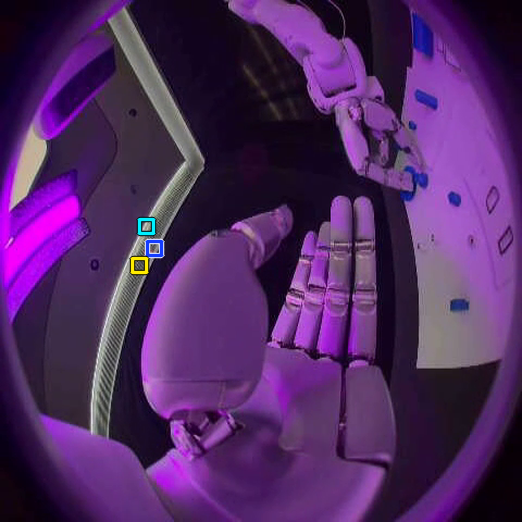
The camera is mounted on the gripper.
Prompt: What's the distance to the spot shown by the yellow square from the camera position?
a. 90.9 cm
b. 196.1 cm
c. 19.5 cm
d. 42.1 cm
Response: a

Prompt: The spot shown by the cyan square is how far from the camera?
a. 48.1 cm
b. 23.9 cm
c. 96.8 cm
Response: c

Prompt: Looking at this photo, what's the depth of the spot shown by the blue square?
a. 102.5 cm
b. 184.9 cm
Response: a

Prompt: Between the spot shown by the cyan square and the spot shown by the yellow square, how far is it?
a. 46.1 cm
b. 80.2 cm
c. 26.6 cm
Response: c

